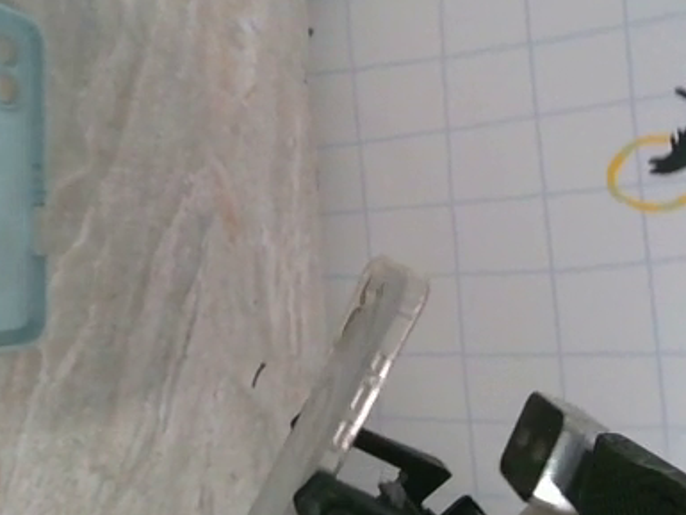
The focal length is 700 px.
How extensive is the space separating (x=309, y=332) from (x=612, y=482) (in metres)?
0.536

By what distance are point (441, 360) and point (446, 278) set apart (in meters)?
0.081

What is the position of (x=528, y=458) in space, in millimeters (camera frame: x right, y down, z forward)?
(75, 82, 296)

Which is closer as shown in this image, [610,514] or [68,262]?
[610,514]

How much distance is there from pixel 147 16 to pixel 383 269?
24.9cm

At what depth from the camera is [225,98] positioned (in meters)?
0.497

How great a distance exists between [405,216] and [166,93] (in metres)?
0.336

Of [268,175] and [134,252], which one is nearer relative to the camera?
[134,252]

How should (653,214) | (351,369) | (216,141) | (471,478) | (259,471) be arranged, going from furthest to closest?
(471,478) → (653,214) → (259,471) → (216,141) → (351,369)

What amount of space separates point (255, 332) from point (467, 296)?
9.88 inches

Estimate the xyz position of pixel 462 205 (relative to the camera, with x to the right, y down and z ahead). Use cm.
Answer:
(11.4, -5.1, 69.0)

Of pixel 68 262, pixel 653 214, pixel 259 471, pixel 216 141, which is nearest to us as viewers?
pixel 68 262

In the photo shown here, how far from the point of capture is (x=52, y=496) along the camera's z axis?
31.7 centimetres

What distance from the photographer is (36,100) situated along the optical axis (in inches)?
12.53

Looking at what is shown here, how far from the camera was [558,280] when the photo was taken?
664 millimetres

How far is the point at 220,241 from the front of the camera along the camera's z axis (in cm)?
48.0

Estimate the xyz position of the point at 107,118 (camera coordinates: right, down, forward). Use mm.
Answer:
(-128, -76, 369)

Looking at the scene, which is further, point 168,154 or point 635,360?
point 635,360

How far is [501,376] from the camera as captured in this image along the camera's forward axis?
0.684 metres

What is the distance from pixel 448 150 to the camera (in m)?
0.692

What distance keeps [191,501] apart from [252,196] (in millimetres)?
223

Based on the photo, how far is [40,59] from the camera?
1.057ft

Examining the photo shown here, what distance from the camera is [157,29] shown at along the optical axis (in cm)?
41.9
